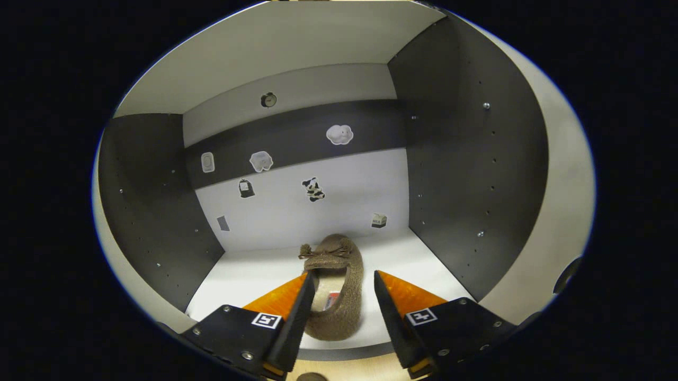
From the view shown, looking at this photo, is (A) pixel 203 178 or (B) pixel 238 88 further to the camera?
(A) pixel 203 178

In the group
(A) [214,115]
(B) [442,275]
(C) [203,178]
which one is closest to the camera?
(B) [442,275]

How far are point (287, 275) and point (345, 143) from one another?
32.0cm

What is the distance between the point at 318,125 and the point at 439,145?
217 mm

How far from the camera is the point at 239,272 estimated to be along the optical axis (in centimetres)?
29.8

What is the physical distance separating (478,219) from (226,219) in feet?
1.58

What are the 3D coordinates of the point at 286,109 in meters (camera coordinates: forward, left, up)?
(0.277, 0.104, 0.188)

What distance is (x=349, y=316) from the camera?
136mm

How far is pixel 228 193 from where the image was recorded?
32.1 cm

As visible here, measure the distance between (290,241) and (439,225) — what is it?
32.4 centimetres

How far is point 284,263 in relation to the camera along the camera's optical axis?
1.075ft

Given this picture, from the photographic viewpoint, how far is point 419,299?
8.2cm

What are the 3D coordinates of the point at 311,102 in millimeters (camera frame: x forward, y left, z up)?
(277, 54, 203)

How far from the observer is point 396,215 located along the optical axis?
380 mm

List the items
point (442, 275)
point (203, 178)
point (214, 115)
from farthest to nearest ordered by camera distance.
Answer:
point (203, 178) > point (214, 115) > point (442, 275)

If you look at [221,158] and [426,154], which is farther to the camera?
[221,158]

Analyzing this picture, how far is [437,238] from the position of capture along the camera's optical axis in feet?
0.84

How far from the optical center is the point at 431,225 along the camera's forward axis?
0.28 meters

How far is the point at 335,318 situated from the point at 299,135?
1.082ft

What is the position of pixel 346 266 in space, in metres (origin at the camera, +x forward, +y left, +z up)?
(0.218, -0.009, -0.115)

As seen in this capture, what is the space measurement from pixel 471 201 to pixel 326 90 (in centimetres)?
32.5

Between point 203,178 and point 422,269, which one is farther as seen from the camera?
point 203,178

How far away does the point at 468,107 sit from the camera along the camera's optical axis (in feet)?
0.39
